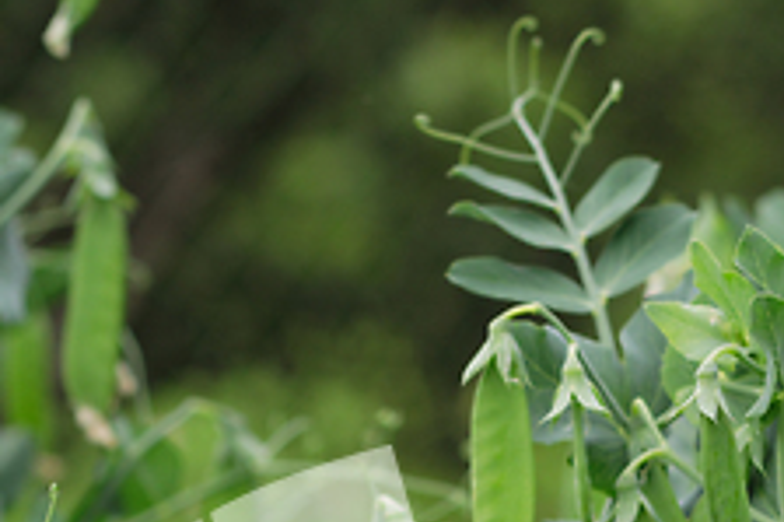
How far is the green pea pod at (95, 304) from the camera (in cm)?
198.8
